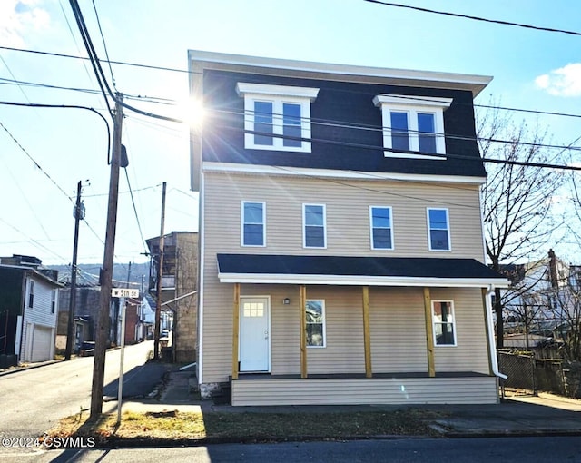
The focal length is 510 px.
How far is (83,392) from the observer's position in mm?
15062

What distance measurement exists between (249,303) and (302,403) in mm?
3360

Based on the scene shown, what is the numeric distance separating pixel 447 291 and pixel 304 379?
573 centimetres

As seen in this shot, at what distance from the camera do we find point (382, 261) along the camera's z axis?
15891mm

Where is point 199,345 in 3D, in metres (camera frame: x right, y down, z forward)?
(-2.62, 3.27, 14.73)

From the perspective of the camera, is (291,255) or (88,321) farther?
(88,321)

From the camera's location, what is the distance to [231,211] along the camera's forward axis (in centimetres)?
1550

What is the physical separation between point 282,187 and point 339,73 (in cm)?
436

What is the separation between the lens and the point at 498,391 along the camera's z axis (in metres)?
14.8

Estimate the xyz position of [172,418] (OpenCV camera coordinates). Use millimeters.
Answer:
(-2428, 3872, 10609)

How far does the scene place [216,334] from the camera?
48.0 feet

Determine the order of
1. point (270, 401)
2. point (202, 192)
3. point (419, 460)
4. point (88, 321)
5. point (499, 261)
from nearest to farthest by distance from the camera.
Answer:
point (419, 460) → point (270, 401) → point (202, 192) → point (499, 261) → point (88, 321)

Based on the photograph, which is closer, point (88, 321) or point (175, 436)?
point (175, 436)

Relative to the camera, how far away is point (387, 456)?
27.8ft

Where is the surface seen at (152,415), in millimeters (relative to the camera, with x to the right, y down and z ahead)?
(-2922, 3906, 10914)

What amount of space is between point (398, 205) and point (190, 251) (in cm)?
1492

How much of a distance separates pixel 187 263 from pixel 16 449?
66.7 feet

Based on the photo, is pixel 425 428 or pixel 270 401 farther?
pixel 270 401

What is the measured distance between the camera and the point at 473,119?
1809 centimetres

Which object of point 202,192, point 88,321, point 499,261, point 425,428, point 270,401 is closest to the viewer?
point 425,428

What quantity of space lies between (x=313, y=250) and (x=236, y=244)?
7.85 ft

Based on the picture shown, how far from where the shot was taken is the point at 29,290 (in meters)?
30.0

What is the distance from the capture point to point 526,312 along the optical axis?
22156 millimetres
